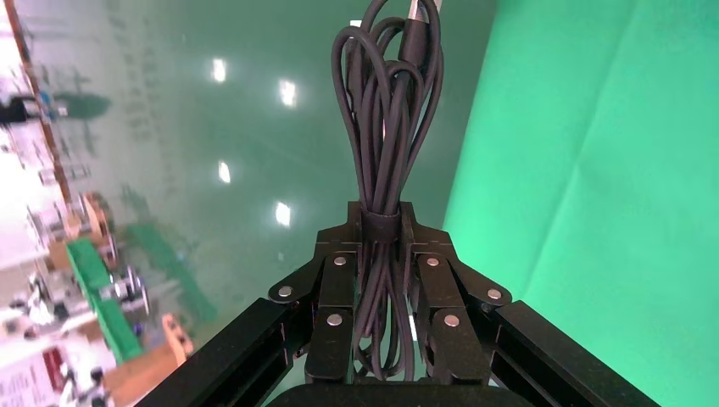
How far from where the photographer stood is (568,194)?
0.32 meters

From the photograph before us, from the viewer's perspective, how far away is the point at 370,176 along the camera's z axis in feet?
0.49

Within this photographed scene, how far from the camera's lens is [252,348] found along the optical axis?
0.09m

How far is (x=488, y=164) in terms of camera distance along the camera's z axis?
0.36m

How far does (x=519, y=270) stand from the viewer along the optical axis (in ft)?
1.22

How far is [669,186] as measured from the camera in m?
0.27

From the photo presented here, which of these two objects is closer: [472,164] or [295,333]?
[295,333]

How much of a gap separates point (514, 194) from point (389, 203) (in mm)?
244

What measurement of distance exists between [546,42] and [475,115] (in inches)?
3.34

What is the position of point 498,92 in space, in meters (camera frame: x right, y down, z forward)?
(0.126, -0.105, 0.335)

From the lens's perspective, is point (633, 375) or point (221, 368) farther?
point (633, 375)

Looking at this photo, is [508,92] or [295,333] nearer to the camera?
[295,333]

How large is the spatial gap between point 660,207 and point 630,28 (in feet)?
0.43

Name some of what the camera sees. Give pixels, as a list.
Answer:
- data cable (387, 127)

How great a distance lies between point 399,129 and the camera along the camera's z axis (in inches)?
5.41

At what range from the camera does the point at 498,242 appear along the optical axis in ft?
1.24

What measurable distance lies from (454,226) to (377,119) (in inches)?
11.56

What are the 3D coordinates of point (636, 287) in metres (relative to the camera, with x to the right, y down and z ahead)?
(0.227, 0.066, 0.301)
